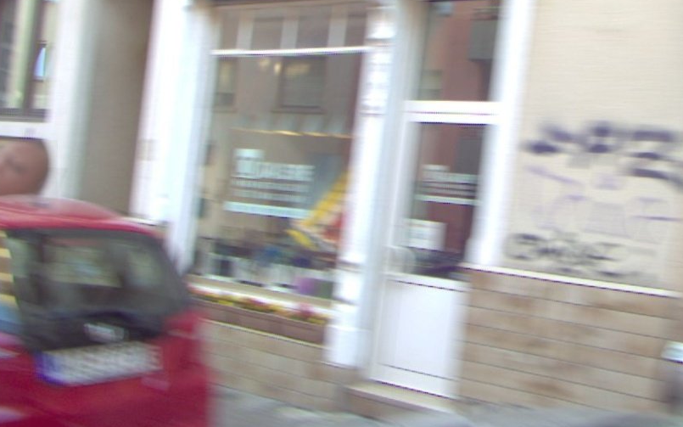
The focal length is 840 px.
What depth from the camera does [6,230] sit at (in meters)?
3.67

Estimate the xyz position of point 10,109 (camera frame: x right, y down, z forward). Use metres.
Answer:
(-3.69, -1.12, 10.28)

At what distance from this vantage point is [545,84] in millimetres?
5685

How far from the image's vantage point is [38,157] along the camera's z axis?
31.4ft

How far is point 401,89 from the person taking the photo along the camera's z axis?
6746 millimetres

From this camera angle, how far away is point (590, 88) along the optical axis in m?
5.45

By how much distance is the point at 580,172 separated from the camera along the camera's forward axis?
5461mm

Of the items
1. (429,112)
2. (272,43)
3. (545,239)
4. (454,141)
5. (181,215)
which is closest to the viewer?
(545,239)

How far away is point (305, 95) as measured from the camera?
9.74 meters

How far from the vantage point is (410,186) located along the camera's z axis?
679 centimetres

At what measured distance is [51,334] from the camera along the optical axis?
3.50 metres

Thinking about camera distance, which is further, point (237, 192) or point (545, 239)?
point (237, 192)

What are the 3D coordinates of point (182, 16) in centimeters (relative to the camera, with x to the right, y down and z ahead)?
(-143, -175, 824)

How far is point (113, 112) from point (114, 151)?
40cm

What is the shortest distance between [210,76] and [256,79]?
1.05 meters

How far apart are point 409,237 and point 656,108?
2.27 metres

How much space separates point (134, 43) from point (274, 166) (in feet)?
6.48

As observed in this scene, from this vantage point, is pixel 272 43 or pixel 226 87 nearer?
pixel 226 87

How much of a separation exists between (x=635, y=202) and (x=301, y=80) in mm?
5276

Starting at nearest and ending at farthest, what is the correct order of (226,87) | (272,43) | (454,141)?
(226,87)
(272,43)
(454,141)

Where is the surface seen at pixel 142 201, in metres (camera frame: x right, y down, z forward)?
(-1.83, -0.09, 8.32)

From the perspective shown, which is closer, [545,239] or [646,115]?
[646,115]

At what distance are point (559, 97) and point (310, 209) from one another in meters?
3.63
